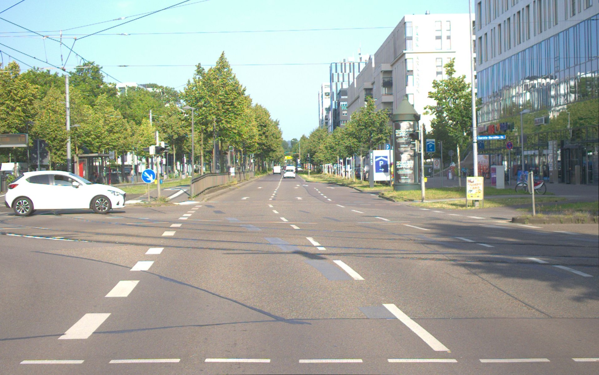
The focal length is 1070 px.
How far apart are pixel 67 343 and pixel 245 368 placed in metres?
2.00

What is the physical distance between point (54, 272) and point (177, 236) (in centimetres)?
751

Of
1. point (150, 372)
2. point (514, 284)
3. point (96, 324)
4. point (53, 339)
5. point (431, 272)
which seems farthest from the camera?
point (431, 272)

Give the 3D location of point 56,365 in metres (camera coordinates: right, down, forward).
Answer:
(-1.84, 1.37, 8.13)

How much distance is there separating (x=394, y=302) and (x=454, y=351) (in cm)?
297

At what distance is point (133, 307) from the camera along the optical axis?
1138 cm

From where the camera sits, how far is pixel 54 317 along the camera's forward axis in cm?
1074

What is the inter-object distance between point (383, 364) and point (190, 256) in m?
9.76

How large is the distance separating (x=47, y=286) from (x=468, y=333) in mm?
6069

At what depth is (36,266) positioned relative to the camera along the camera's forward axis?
16.0 meters

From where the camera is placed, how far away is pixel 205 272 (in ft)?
48.5

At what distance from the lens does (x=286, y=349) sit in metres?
8.86

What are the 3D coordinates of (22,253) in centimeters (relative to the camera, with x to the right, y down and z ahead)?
(-485, 122, 1886)

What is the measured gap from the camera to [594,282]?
13453 millimetres

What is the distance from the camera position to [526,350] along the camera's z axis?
872 centimetres

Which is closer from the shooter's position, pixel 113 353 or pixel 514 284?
pixel 113 353

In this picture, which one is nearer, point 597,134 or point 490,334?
point 490,334

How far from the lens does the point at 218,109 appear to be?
64491mm

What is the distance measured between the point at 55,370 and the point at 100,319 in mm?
2457

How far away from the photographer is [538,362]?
8.15 meters

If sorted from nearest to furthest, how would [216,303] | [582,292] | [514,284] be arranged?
[216,303] → [582,292] → [514,284]

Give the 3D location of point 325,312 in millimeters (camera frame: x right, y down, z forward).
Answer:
(287, 1298, 10899)

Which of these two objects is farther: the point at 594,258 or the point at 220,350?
the point at 594,258
